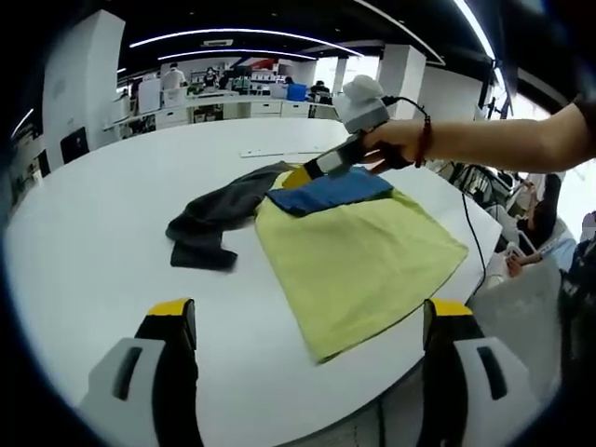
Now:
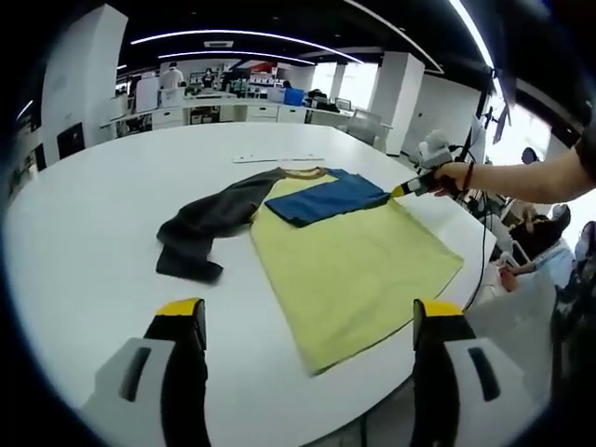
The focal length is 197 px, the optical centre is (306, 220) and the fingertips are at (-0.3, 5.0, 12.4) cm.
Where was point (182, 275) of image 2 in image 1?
[198, 266]
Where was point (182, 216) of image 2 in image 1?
[189, 211]
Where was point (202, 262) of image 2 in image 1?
[215, 253]
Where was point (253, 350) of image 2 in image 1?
[261, 339]
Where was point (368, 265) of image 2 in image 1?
[372, 254]
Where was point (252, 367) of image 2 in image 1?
[260, 356]
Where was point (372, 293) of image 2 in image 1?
[376, 282]
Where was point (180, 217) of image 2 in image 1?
[187, 212]
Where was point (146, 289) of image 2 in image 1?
[159, 282]
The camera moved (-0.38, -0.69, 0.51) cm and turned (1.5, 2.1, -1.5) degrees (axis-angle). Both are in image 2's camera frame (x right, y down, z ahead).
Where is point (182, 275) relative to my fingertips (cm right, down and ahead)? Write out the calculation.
In image 1: (198, 266)
Lens distortion: too large to triangulate
Depth by eye ≈ 21.1 cm
Right of the camera ≈ -16.0 cm
Down from the camera ≈ 7.0 cm
From the fingertips = (right, down, depth) − fingertips = (-16.0, 7.0, 21.1) − (-0.3, 5.0, 12.4) = (-15.7, 2.0, 8.7) cm
Would the fingertips close on that exact spot? no
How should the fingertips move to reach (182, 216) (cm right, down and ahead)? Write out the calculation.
In image 1: (189, 211)
Lens distortion: too large to triangulate
Depth by eye ≈ 26.0 cm
Right of the camera ≈ -19.0 cm
Down from the camera ≈ -0.7 cm
From the fingertips = (right, down, depth) − fingertips = (-19.0, -0.7, 26.0) − (-0.3, 5.0, 12.4) = (-18.7, -5.7, 13.6) cm
Would the fingertips close on that exact spot? no
